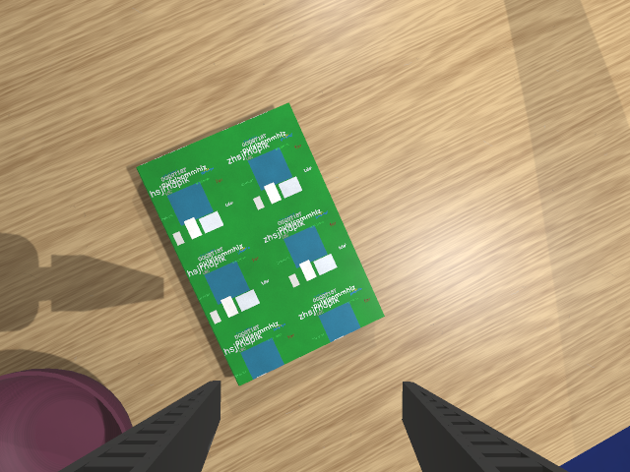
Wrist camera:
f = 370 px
What's the camera's distance to the point at (323,265)? 30.7 centimetres
please estimate depth for the bowl seen at (54,419) 30.7 centimetres
What's the distance from my viewpoint to the book seen at (261,242)? 30.2 centimetres
How far away from the viewer does the point at (552,126) sit? 34.7 centimetres
How far does the point at (291,440) lie from the point of view of this shot? 32.8 centimetres
